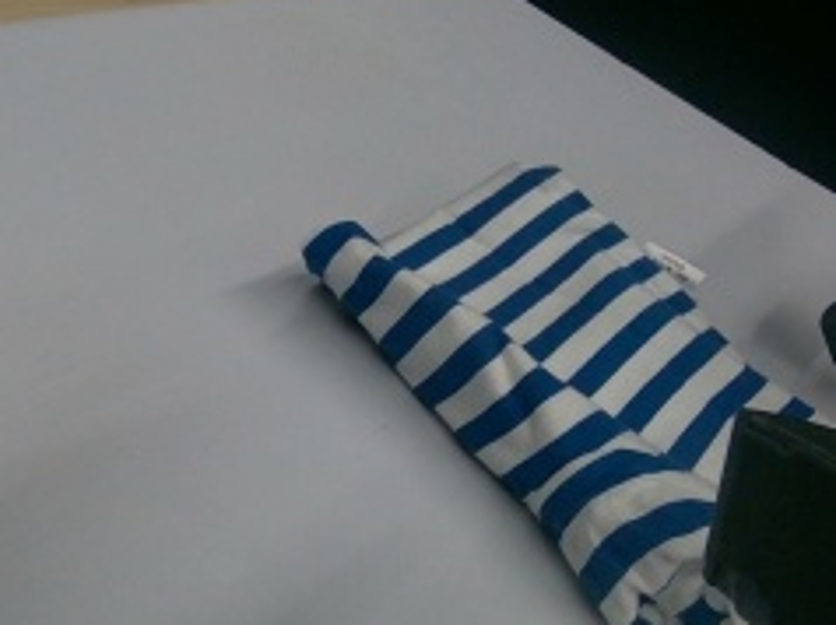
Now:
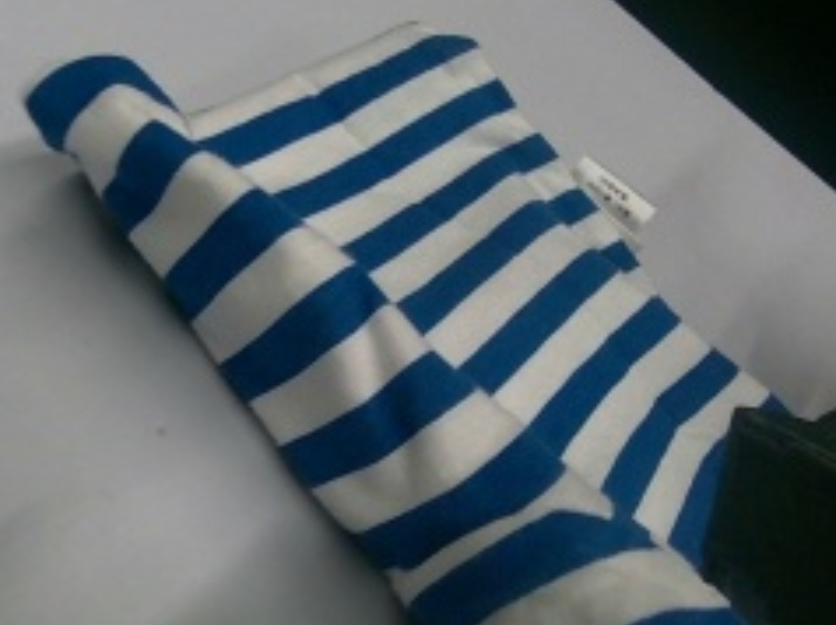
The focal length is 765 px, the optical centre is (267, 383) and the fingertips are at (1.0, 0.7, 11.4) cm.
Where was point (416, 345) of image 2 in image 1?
[532, 364]
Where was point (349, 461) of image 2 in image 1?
[495, 432]
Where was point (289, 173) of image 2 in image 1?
[445, 272]
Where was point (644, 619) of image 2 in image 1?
[673, 502]
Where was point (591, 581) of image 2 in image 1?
[642, 484]
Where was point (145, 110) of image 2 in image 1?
[368, 250]
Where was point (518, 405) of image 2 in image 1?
[607, 404]
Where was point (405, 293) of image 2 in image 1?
[526, 339]
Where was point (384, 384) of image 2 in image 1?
[514, 386]
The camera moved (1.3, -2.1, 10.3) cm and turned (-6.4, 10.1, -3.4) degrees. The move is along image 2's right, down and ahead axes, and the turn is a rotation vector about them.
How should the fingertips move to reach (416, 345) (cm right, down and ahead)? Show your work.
Same point in image 1: (532, 364)
Lens distortion: small
Corrected for the turn = (532, 364) rotated by (6.4, -10.1, 3.4) degrees = (393, 292)
Parallax in y = 292 - 345 = -53 px
Pixels from centre = 292 - 383 = -91 px
Depth = (focal length · move down - pixels from centre · move ahead) / parallax = (765 · (-2.1) - (-91) · 10.3) / (-53) = (-1606.5 - (-937.3)) / (-53) = -669.2 / (-53) = 12.6 cm
Right of the camera = (x - centre x) · depth / focal length = (416 - 267) · 12.6 / 765 = 2.5 cm
Down from the camera = (y - centre y) · depth / focal length = (345 - 383) · 12.6 / 765 = -0.6 cm
Offset = (right, down, depth) - fingertips = (2.5, -0.6, 12.6) - (1.0, 0.7, 11.4) = (1.5, -1.3, 1.2) cm
Would the fingertips close on that exact spot? no
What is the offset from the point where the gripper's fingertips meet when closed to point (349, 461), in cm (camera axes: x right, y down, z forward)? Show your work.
Same point in image 1: (495, 432)
Lens distortion: small
Corrected for the turn = (495, 432) rotated by (6.4, -10.1, 3.4) degrees = (353, 355)
Parallax in y = 355 - 461 = -106 px
Pixels from centre = 355 - 383 = -28 px
Depth = (focal length · move down - pixels from centre · move ahead) / parallax = (765 · (-2.1) - (-28) · 10.3) / (-106) = (-1606.5 - (-288.4)) / (-106) = -1318.1 / (-106) = 12.4 cm
Right of the camera = (x - centre x) · depth / focal length = (349 - 267) · 12.4 / 765 = 1.3 cm
Down from the camera = (y - centre y) · depth / focal length = (461 - 383) · 12.4 / 765 = 1.3 cm
Offset = (right, down, depth) - fingertips = (1.3, 1.3, 12.4) - (1.0, 0.7, 11.4) = (0.3, 0.6, 1.0) cm
Would the fingertips close on that exact spot? maybe
